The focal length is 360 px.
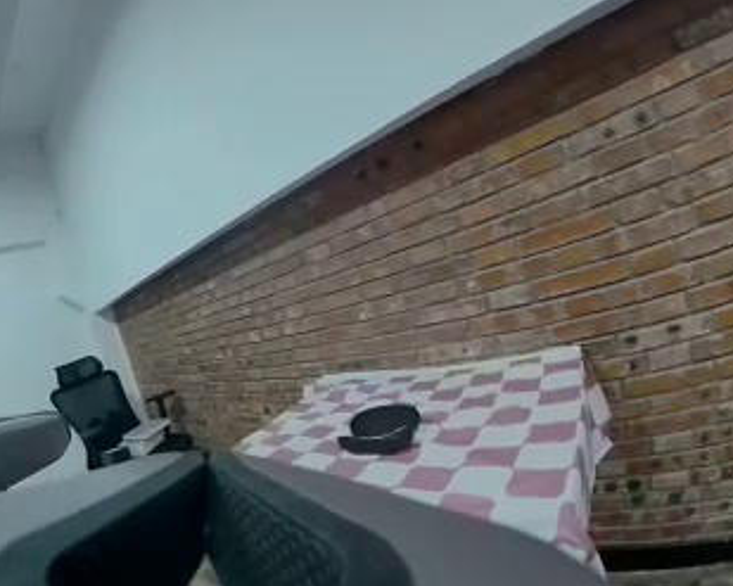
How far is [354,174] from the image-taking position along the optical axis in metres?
1.111

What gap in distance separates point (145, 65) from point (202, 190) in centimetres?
71.2

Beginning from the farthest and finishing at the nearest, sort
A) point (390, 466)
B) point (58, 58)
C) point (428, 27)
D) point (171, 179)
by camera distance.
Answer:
point (58, 58) → point (171, 179) → point (428, 27) → point (390, 466)

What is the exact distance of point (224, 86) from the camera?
1076 millimetres

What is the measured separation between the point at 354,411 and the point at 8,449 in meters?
0.920

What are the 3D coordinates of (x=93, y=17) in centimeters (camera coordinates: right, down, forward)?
(-139.0, -163.6, 131.9)

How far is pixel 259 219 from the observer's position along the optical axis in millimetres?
1334

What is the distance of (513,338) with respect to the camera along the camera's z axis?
1.017m

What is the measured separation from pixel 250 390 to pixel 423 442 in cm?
111.5

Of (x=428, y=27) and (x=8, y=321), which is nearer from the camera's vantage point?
(x=428, y=27)

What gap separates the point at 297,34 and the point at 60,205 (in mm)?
2527

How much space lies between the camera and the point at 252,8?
93.6 centimetres

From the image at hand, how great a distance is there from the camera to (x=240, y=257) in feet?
4.716

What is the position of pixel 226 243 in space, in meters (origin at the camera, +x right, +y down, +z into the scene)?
(-0.587, -0.218, 1.456)

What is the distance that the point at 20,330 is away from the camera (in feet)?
5.806

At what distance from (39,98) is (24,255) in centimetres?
126.8

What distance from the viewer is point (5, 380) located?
162.6cm

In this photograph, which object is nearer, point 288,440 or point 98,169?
point 288,440

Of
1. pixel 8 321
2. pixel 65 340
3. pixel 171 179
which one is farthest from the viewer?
pixel 65 340

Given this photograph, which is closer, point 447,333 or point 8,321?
point 447,333

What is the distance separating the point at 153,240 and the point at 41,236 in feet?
5.072

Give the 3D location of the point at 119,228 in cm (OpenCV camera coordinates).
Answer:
(-135.8, -37.4, 167.0)

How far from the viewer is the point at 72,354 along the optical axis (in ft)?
6.815
